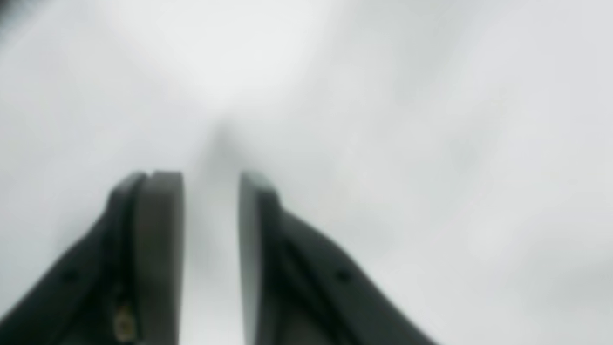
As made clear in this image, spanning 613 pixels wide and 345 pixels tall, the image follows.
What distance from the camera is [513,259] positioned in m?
0.177

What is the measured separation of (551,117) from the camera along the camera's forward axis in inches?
6.97

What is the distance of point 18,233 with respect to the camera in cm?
15.6

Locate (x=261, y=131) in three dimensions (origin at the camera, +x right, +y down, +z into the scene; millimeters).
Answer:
(-16, -14, 167)

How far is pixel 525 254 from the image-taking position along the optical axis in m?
0.178

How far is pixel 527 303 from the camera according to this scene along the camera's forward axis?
17.7 centimetres

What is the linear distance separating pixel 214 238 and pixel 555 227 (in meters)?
0.115

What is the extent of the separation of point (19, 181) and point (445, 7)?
0.513ft

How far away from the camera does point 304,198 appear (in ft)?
0.550

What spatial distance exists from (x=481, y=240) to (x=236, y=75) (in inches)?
3.96

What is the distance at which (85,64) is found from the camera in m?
0.162

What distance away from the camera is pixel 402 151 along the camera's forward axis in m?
0.173

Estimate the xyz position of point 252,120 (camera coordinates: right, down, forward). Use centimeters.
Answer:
(-1.9, -1.8, 16.7)

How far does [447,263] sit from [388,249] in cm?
2.0

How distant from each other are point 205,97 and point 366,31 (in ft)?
0.188

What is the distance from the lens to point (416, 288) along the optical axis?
170mm

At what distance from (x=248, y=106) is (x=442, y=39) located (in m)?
0.066

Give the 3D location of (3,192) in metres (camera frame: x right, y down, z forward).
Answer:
(-0.109, 0.006, 0.156)
